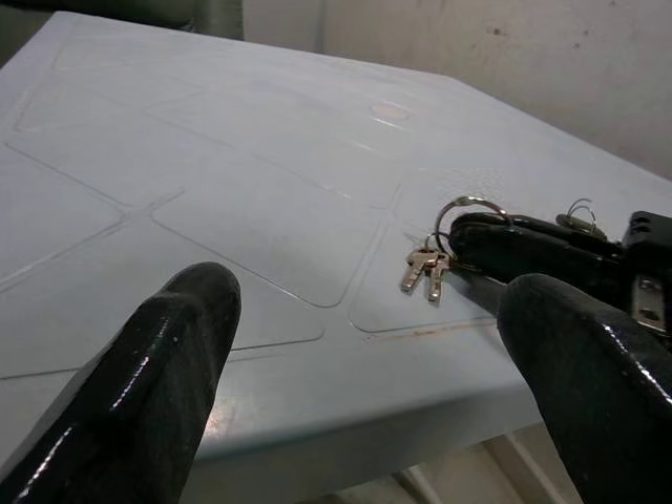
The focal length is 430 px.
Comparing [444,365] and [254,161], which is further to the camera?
[254,161]

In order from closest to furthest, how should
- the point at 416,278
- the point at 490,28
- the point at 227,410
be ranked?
1. the point at 227,410
2. the point at 416,278
3. the point at 490,28

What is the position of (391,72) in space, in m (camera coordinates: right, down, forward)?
(0.102, -0.348, 0.827)

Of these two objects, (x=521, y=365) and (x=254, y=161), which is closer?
(x=521, y=365)

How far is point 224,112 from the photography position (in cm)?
38.7

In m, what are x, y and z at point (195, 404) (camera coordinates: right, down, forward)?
(-0.026, 0.028, 0.077)

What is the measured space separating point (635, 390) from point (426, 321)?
0.129 m

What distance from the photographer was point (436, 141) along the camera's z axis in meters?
0.464

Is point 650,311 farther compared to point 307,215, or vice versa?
point 307,215

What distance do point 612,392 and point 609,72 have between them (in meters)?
0.991

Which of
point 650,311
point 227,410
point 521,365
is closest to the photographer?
point 521,365

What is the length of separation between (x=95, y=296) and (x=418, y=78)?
82.1cm

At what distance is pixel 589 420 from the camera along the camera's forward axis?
71 mm

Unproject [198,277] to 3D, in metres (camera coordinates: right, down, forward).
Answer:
(-0.029, 0.005, 0.090)

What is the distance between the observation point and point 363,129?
1.436 ft

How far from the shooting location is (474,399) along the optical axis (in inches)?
6.39

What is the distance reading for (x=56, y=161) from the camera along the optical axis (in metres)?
0.241

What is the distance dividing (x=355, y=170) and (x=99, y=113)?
0.646 ft

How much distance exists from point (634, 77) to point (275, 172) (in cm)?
86.4

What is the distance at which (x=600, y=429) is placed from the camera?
0.226ft

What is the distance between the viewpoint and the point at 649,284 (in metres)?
0.176

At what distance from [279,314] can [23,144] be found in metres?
0.199

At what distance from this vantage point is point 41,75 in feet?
1.199
